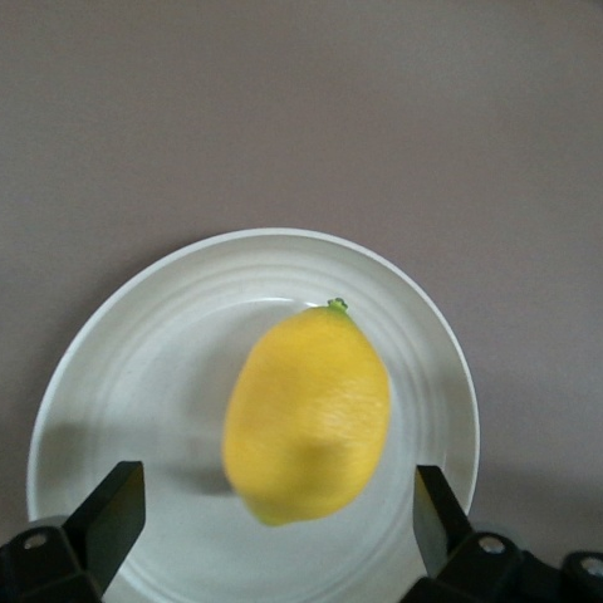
**Question:** If the robot picked up the plate located at <143, 382>, which horizontal direction would it need to carry it to reach the lemon?
**Answer:** right

**Question:** Looking at this image, is the lemon too wide for a gripper whose fingers open to 10 cm? Write 1 for yes and 0 for no.
**Answer:** 0

